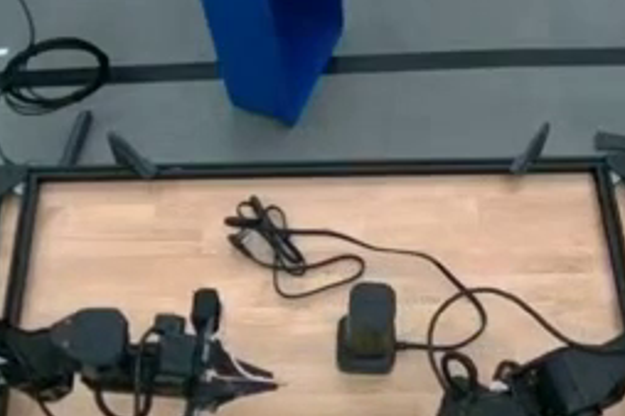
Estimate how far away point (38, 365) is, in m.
0.83
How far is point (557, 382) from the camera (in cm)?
78.2
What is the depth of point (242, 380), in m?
0.86
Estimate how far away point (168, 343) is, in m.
0.80
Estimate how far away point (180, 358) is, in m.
0.80
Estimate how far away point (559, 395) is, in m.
0.78
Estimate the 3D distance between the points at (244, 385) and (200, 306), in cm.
10.0
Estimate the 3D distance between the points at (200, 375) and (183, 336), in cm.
7.8
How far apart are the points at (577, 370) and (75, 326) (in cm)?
50.2
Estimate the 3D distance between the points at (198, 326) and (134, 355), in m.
0.08
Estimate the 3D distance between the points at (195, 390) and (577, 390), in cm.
39.3
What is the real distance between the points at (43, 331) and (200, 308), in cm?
17.0
